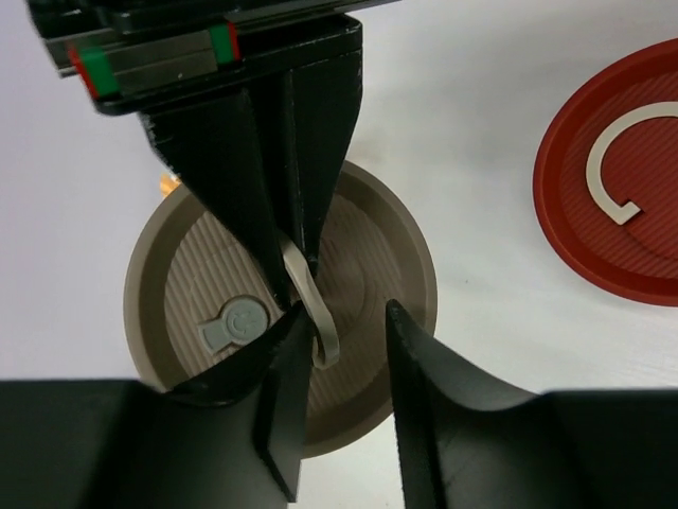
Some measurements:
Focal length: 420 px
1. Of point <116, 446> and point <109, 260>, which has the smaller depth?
point <116, 446>
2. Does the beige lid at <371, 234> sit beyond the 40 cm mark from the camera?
no
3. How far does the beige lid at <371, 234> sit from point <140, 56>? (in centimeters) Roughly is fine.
11 cm
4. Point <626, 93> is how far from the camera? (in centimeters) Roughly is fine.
19 cm
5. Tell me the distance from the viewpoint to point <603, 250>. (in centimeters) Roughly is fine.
20 cm
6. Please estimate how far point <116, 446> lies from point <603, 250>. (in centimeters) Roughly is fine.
22 cm
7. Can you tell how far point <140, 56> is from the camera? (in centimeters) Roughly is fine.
8 cm
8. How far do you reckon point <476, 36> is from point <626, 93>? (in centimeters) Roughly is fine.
13 cm
